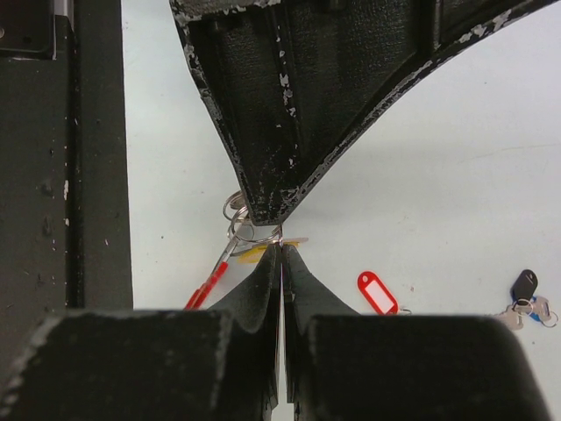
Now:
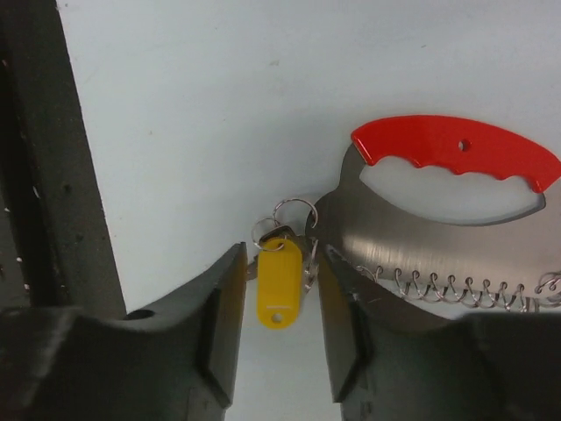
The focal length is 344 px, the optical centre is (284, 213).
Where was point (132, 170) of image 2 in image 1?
[148, 113]
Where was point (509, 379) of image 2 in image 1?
on the gripper
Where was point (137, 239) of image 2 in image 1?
[143, 150]
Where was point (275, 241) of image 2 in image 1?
moved
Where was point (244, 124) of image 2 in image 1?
hidden
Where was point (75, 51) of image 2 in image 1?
[127, 50]
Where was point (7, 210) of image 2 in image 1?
[65, 119]
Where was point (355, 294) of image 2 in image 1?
on the gripper
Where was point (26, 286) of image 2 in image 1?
[64, 165]
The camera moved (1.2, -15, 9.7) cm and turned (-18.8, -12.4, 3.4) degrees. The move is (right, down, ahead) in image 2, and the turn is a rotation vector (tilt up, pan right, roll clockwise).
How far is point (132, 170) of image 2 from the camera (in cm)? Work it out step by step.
In image 1: (148, 113)
Lens distortion: small
Without the rotation = (148, 113) rotated by (18.8, 12.4, -3.4) degrees = (205, -8)
Disparity in y = -8 - 170 = -178 px
Pixels from centre = -8 - 213 = -221 px
Depth = (focal length × move down - pixels from centre × move ahead) / disparity = (344 × (-15) - (-221) × 9.7) / (-178) = (-5160 - (-2143.7)) / (-178) = -3016.3 / (-178) = 16.9 cm
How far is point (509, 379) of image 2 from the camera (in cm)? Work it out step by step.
In image 1: it moves with the camera, so can't triangulate
Depth by eye ≈ 3.0 cm
